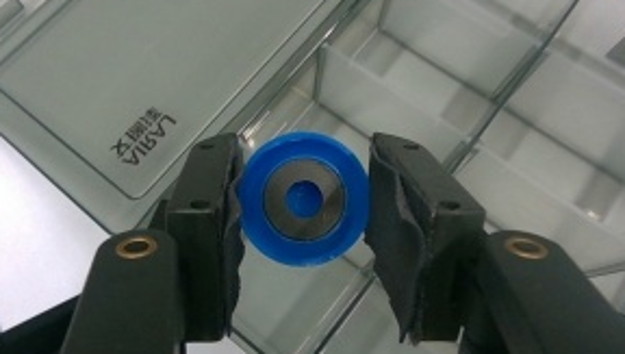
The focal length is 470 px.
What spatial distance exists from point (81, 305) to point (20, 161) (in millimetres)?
171

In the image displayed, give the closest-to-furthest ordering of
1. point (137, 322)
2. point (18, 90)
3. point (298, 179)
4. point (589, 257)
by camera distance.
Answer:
point (137, 322) → point (298, 179) → point (589, 257) → point (18, 90)

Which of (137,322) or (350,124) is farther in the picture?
(350,124)

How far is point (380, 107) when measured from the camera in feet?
0.600

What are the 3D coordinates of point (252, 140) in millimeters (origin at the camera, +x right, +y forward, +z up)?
(-26, 203, 16)

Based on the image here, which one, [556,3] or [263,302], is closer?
[263,302]

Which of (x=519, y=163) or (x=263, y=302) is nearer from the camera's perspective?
(x=263, y=302)

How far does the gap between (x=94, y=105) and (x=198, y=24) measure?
0.061 metres

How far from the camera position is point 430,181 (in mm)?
88

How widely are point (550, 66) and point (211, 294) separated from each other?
16.0 cm

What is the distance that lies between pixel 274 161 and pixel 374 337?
111 millimetres

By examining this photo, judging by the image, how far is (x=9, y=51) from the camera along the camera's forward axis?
0.686 feet

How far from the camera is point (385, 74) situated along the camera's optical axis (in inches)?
8.63

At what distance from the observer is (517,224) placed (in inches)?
7.30

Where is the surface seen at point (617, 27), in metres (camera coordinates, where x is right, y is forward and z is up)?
(0.127, 0.209, 0.062)

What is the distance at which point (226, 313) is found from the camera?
0.081 meters

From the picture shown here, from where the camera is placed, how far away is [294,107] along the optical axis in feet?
0.692

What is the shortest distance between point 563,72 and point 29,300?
0.728ft

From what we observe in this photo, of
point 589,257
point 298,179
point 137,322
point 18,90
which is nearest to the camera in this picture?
point 137,322

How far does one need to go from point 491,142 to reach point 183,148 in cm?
13.1

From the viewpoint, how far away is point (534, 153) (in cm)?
20.9

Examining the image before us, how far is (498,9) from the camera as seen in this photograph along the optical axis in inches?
9.21

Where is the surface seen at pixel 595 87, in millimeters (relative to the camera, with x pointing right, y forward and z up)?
(101, 178, 32)
